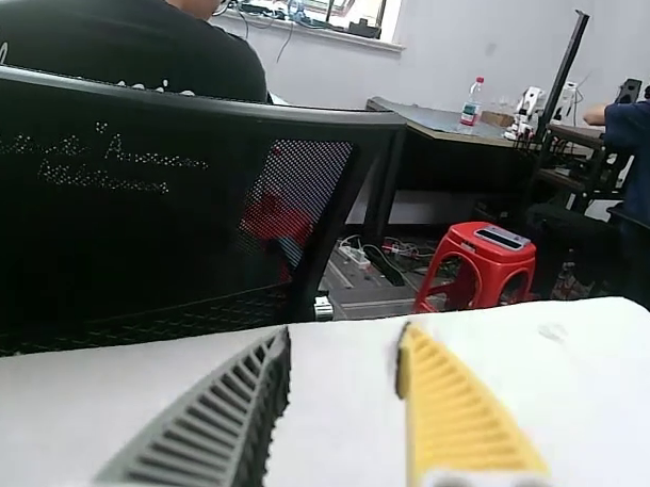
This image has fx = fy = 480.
**The point at (164, 140) further away than the point at (423, 66)? Answer yes or no.**
No.

**what is distance between the point at (144, 104) and the point at (338, 63)**
169.5 centimeters.

**the point at (144, 104) further than 80 centimeters from cam
Answer yes or no.**
No.

**How far from the camera would you say the point at (287, 198) is?**
52.3 centimeters.

**The point at (111, 439) nearer to the lens than the point at (451, 113)? Answer yes or no.**
Yes.

**What's the as-the-crow-flies distance from the point at (111, 439) to the point at (287, 198)?**
29.0 centimeters.

